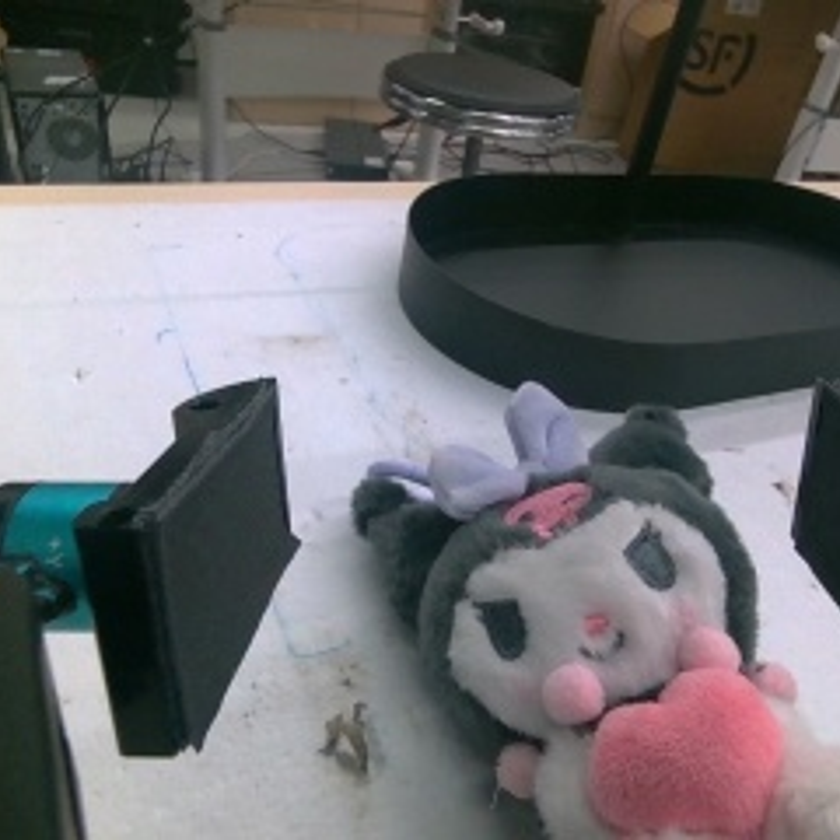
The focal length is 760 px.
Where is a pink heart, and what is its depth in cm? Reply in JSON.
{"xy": [691, 747], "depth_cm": 10.4}
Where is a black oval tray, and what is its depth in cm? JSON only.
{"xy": [680, 288], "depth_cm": 37.0}
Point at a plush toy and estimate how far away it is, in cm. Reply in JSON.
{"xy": [572, 568], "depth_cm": 13.1}
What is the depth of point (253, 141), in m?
2.248
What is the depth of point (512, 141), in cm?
114.1
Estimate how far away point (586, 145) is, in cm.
275.4
